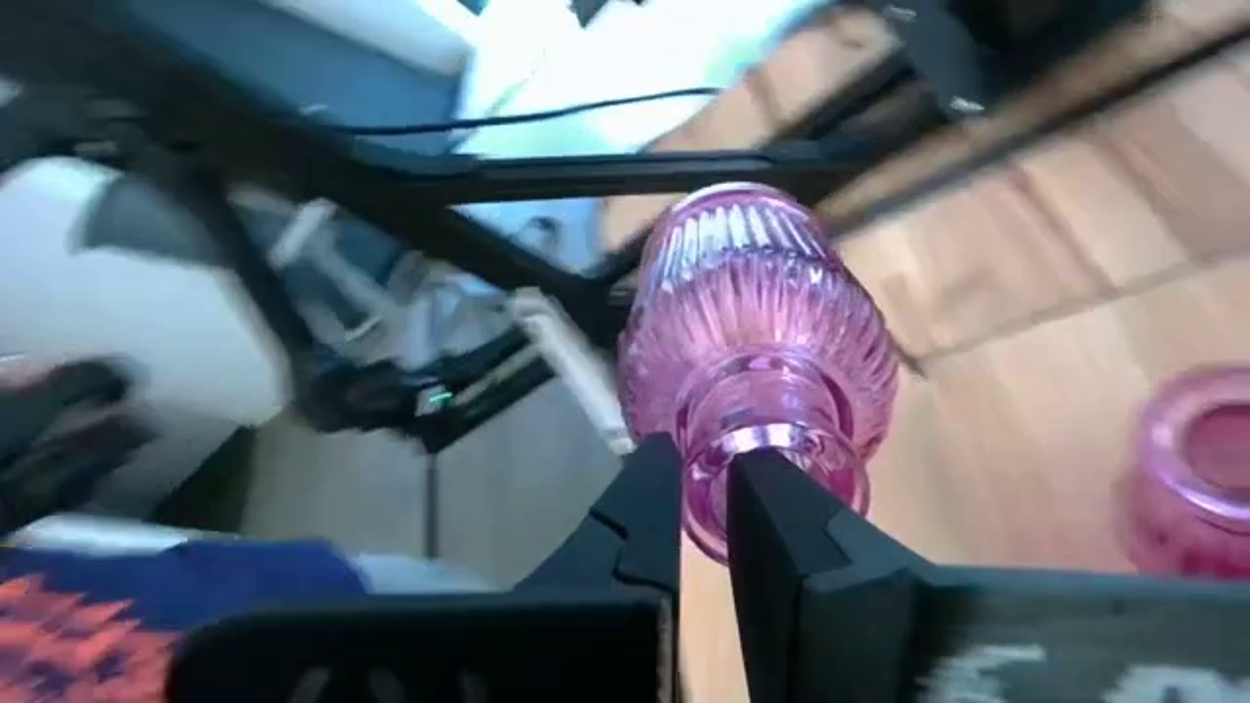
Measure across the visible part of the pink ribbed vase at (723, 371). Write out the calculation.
Real span: about 5.5 cm
Edge pixels: (624, 407), (880, 316)
Apparent span = sqrt((880 - 624)^2 + (407 - 316)^2) = 272 px
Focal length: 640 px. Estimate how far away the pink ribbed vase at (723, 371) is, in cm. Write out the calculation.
Depth = focal length * real span / apparent span = 640 * 5.5 / 272 = 12.9 cm
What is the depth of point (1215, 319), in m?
0.26
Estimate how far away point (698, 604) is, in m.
0.42
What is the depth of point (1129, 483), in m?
0.26
